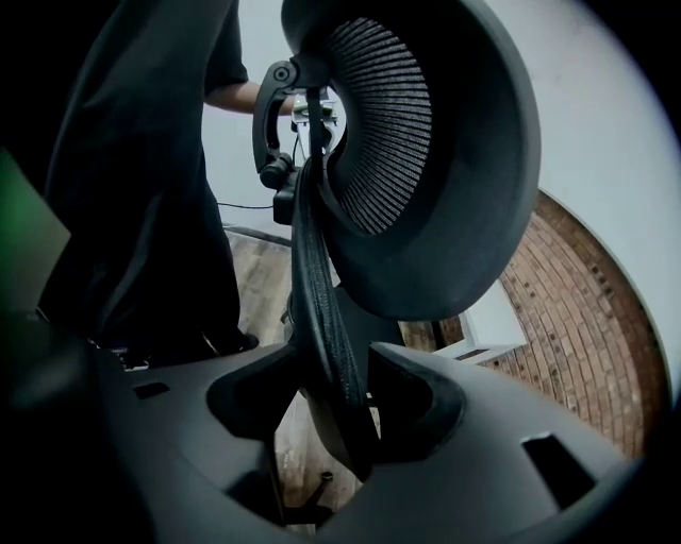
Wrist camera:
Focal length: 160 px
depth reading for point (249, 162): 3.2 ft
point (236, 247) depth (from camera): 4.3 ft
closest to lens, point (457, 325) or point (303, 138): Point (303, 138)
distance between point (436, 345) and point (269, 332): 4.8 ft
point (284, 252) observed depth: 4.8 ft
